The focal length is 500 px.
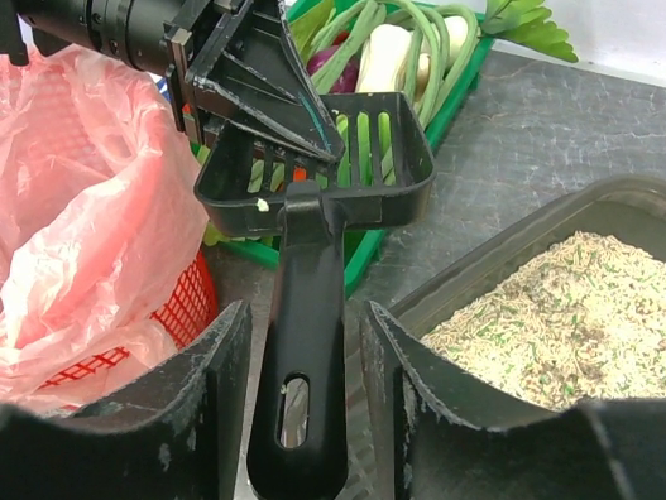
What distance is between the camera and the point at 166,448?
6.0 cm

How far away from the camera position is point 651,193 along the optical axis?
35.0 cm

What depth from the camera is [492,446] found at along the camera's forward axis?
0.045 meters

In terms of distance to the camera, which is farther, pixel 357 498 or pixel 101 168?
pixel 101 168

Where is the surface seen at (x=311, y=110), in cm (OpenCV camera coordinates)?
(-1.2, -7.4, 26.3)

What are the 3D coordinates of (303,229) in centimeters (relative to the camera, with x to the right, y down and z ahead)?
(-1.0, -0.7, 16.4)

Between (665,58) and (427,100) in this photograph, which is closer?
(427,100)

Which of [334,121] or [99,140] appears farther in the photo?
[99,140]

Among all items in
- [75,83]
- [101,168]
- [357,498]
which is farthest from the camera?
[101,168]

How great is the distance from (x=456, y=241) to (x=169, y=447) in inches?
17.31

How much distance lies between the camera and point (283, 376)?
0.127 metres

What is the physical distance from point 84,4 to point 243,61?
90 mm

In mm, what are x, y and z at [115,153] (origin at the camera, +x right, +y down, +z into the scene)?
(-166, -74, 370)

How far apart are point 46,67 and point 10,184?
0.306 ft

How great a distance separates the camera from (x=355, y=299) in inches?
18.06

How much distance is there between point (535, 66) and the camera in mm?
588

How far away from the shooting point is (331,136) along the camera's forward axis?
26.1 cm

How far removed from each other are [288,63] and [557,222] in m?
0.218

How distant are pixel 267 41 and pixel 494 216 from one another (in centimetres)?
30.2

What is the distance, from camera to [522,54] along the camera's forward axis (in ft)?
1.967

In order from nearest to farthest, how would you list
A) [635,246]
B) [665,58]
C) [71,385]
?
[71,385]
[635,246]
[665,58]

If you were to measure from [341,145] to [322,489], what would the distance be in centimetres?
18.4

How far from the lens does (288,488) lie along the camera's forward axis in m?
0.111
